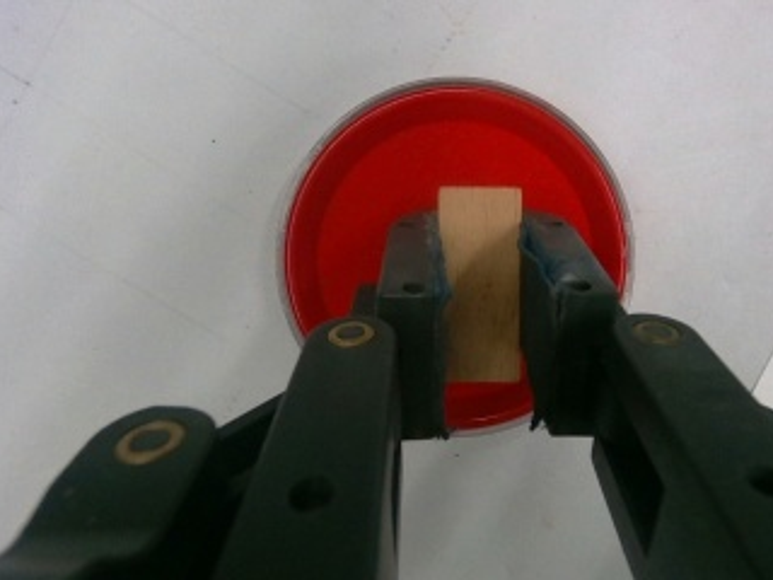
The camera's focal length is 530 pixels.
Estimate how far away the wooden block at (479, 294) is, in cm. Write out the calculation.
True span ≈ 3.8 cm
Edge pixels: (479, 189), (479, 380)
Span in pixels = 380 - 189 = 191 px
Depth = focal length · true span / span in pixels = 530 · 3.8 / 191 = 10.5 cm
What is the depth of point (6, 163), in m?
0.13
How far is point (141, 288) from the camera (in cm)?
13.3
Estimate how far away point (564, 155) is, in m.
0.12
